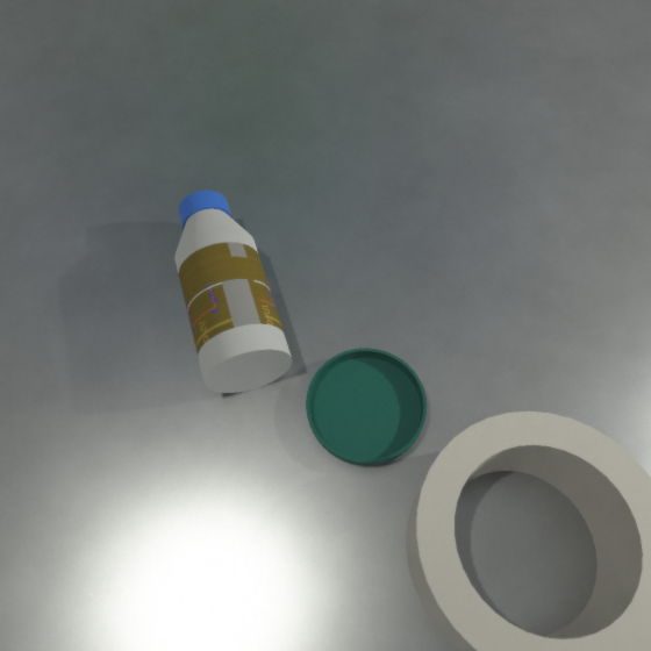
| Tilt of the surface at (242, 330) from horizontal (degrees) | 8 |
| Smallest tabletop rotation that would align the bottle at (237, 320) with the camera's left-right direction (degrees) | 72 |
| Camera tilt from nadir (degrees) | 27 |
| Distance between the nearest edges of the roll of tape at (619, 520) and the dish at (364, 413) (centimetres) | 1.6 |
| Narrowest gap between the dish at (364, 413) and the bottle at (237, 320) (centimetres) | 1.4 |
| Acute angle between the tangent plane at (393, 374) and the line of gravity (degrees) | 89 |
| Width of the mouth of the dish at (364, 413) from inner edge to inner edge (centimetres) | 6.1 |
